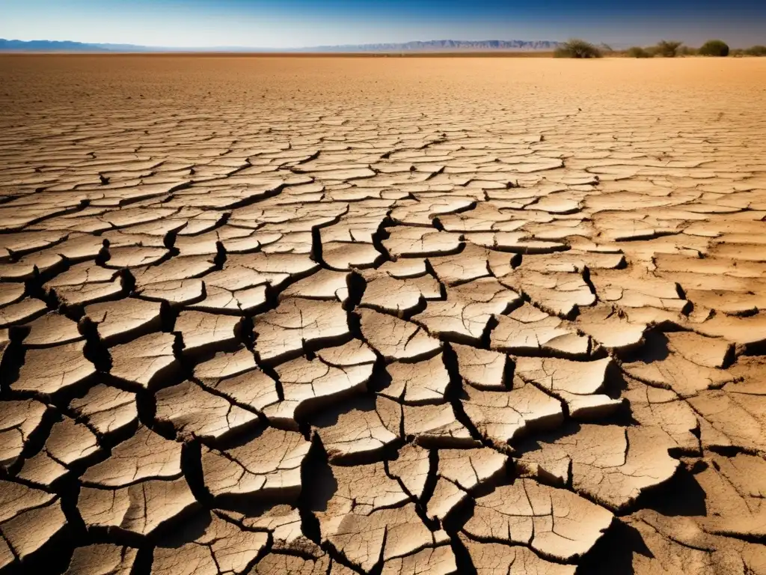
Input: What depth does the camera see the dry mud flake seen at column 538, row 519 at?
1. 2.27 m
2. 1.18 m
Output: 2
Input: Based on this photo, what's the distance between the point at column 586, row 388 and the dry mud flake seen at column 538, row 519?
1. 1.23 m
2. 0.71 m
3. 0.41 m
Output: 3
Input: What's the distance from my viewpoint to the point at column 498, row 391?
1. 1.50 m
2. 3.18 m
Output: 1
Input: How much distance separates the camera from the point at column 179, row 367?
1. 2.34 m
2. 0.72 m
3. 1.06 m
4. 1.58 m
Output: 4
Input: What's the camera depth reading for the point at column 586, row 388?
1. 1.49 m
2. 0.87 m
Output: 1
Input: how far away is the point at column 262, row 356 from the camera in this shot
1. 1.62 m
2. 2.60 m
3. 1.01 m
Output: 1
Input: Give the 3D distance separating the point at column 262, row 356 and the point at column 179, row 367.
1. 0.11 m
2. 0.20 m
Output: 2
